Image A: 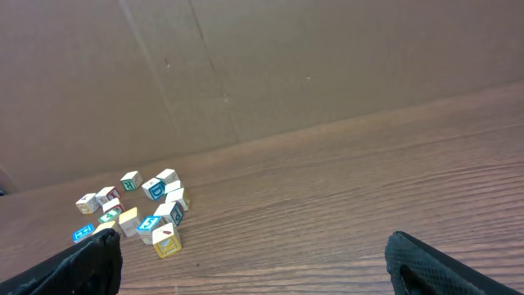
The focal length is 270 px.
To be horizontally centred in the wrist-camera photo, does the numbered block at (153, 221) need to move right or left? right
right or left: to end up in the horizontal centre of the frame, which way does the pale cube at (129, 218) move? right
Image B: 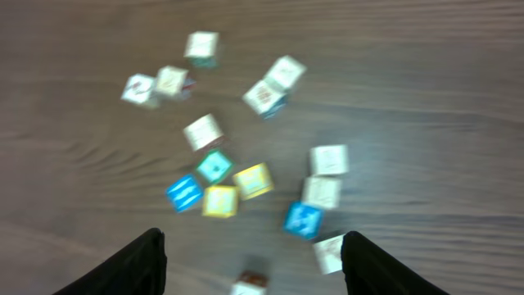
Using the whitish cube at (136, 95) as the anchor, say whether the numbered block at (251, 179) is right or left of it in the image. right
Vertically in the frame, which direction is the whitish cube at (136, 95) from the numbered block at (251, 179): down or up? up
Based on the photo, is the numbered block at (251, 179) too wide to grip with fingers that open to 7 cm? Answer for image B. No.
